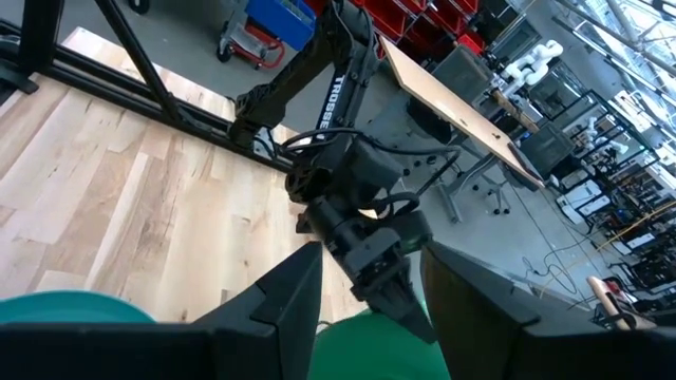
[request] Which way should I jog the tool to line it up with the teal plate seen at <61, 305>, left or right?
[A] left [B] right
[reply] A
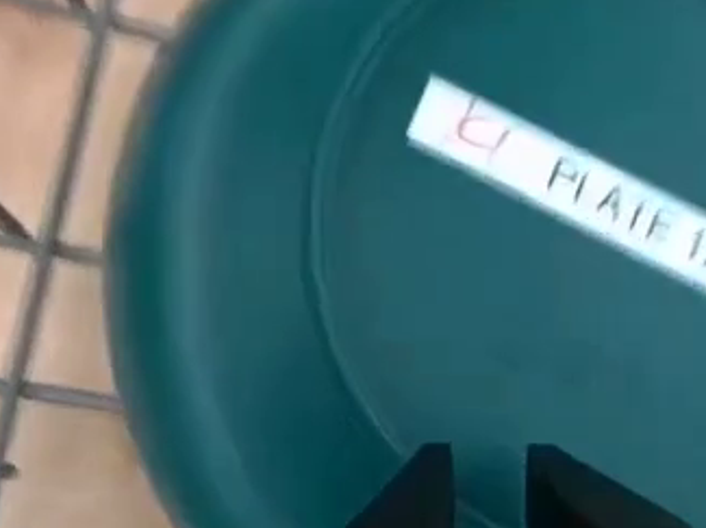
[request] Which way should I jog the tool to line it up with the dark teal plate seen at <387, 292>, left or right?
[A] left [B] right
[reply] A
